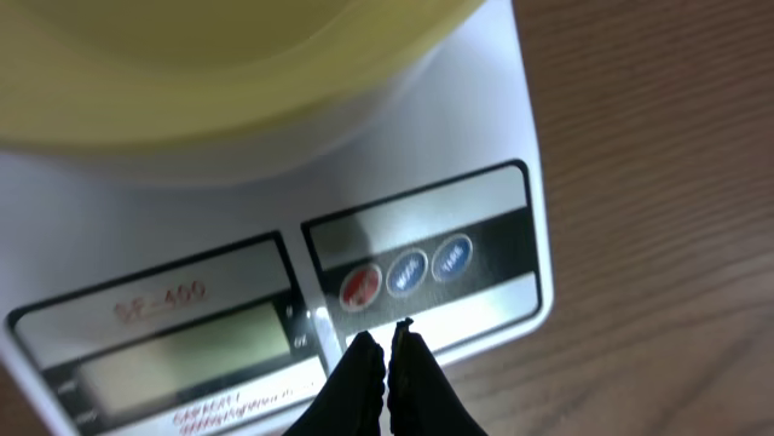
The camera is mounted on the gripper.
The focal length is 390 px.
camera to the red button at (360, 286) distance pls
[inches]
The depth is 4.5 in.
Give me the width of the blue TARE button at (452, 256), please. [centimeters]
roughly 1.6 cm
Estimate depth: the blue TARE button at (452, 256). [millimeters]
I'd estimate 118 mm.
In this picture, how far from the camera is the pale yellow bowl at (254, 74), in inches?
3.8 in, roughly.
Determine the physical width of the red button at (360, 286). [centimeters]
Probably around 1.1 cm.
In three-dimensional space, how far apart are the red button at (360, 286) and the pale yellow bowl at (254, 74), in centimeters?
approx 6.3 cm
